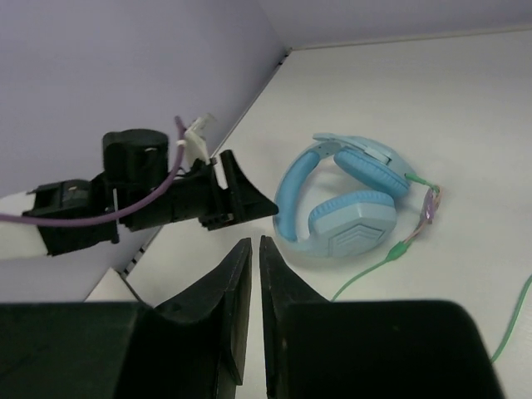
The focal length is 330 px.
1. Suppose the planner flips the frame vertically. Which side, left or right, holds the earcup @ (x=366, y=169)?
Right
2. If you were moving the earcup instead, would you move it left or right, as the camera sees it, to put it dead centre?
Left
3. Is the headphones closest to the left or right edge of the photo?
Right
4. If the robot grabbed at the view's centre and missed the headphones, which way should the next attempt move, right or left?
Right
